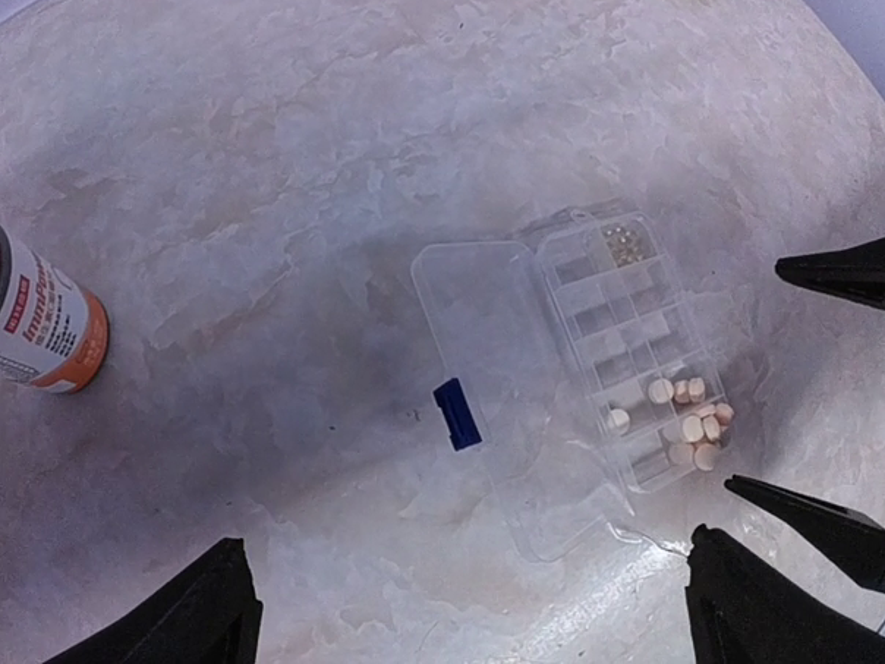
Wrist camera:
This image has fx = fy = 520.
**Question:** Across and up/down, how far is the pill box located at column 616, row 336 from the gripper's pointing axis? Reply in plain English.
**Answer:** To line the gripper up with the pill box located at column 616, row 336 in its own frame, it should move 74 mm to the right and 32 mm down.

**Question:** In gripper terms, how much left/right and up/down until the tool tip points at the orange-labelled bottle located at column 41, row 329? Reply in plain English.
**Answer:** Adjust 158 mm to the left and 17 mm up.

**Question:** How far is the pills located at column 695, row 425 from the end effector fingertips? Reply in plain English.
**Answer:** That's about 163 mm.

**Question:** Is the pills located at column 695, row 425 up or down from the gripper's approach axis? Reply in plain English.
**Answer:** In the end effector's frame, pointing straight at the pills located at column 695, row 425 requires the gripper to move down.

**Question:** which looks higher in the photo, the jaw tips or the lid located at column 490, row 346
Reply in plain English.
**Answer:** The lid located at column 490, row 346 is higher in the photo.

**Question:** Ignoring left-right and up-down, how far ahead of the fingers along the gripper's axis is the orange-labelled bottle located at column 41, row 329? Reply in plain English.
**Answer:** About 68 mm.

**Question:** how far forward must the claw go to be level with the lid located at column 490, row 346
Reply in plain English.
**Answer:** 142 mm ahead.

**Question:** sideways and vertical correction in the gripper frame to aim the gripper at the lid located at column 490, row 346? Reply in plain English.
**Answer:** To line the gripper up with the lid located at column 490, row 346 in its own frame, it should move 11 mm to the right and 30 mm down.

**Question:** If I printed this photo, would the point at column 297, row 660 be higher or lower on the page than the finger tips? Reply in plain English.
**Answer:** The point at column 297, row 660 is lower in the photo.

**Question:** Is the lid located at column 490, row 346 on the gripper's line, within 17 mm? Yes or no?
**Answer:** no

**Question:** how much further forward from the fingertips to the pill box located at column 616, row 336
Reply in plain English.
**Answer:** About 155 mm, forward only.

